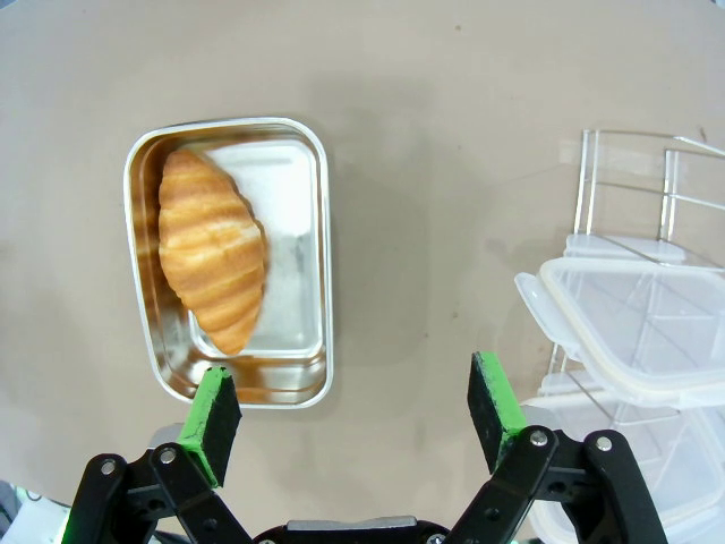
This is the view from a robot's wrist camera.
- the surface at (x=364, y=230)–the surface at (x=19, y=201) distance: 13.0 inches
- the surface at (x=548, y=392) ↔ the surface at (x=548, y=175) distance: 7.0 inches
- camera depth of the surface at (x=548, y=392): 12.4 inches
